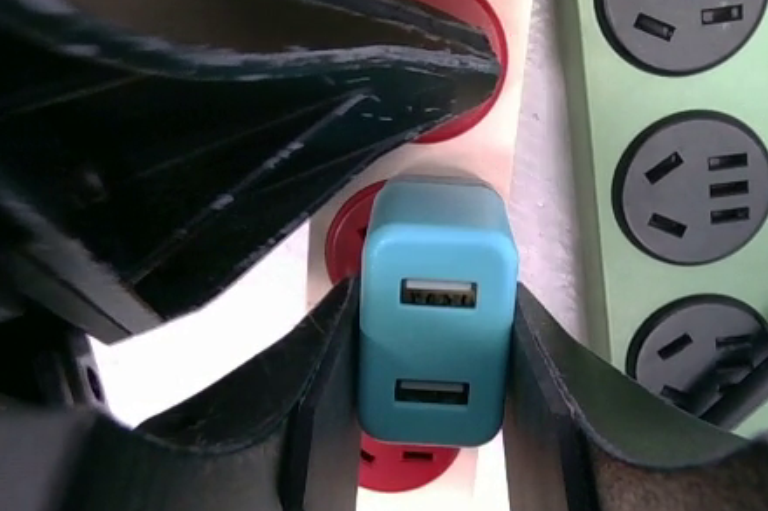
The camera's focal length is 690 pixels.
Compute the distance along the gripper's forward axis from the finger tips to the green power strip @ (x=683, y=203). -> Estimated 2.4 cm.
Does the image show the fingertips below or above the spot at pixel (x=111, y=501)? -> In the image, the fingertips are above the spot at pixel (x=111, y=501).
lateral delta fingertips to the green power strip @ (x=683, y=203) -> Looks like 5.9 cm right.
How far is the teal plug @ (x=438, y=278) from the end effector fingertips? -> Around 3.4 cm to the teal plug @ (x=438, y=278).
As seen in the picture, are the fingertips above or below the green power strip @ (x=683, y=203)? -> In the picture, the fingertips are below the green power strip @ (x=683, y=203).
